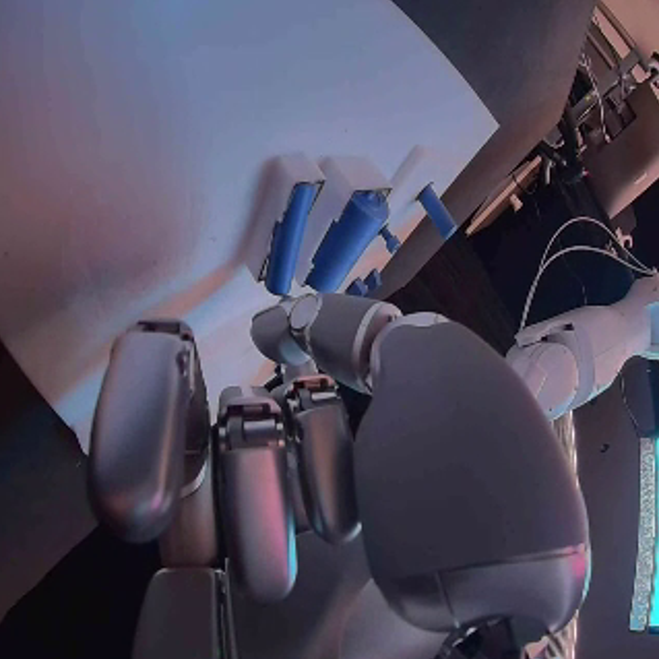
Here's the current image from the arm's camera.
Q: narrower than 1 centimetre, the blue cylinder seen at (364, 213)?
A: no
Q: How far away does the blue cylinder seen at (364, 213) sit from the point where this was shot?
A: roughly 13.0 centimetres
